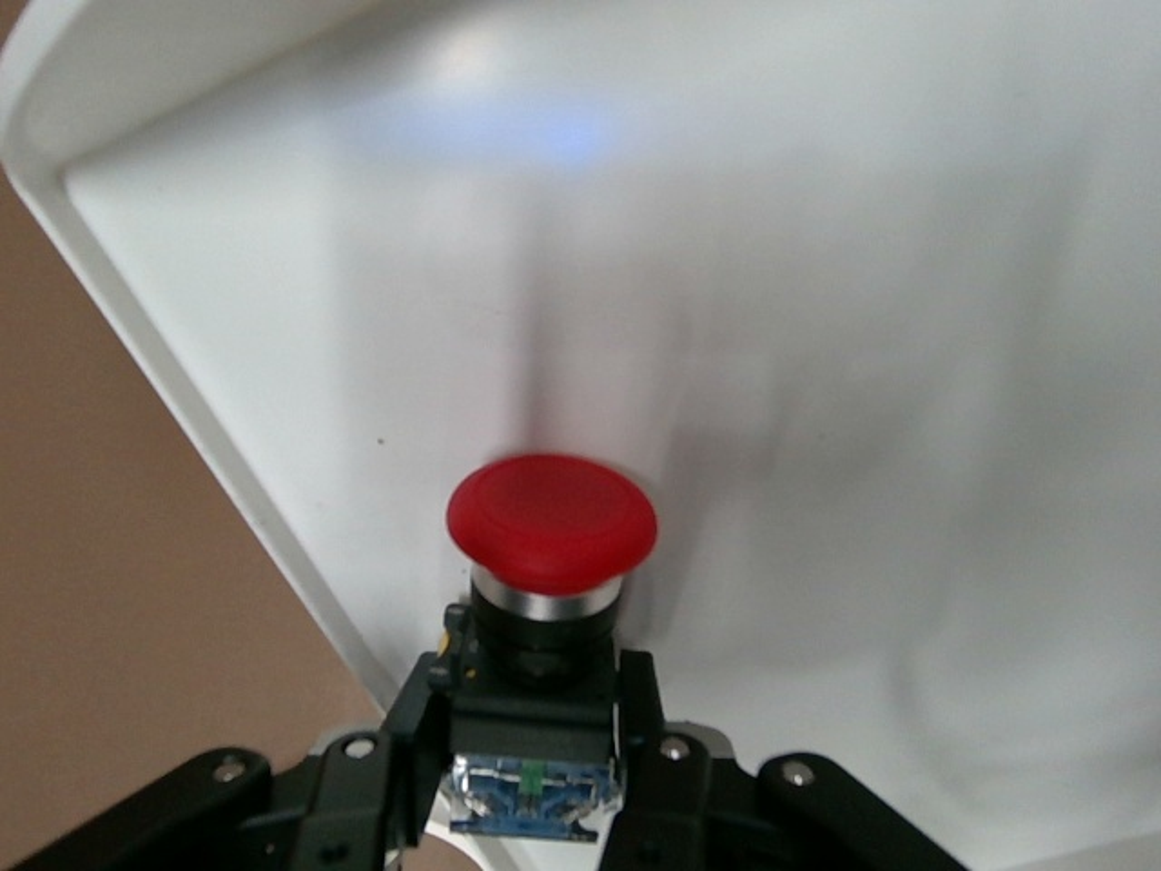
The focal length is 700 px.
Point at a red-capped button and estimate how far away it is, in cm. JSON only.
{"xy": [557, 525], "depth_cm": 12.6}
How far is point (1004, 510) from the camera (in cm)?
15.0
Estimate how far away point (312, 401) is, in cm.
14.4
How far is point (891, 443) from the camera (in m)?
0.14
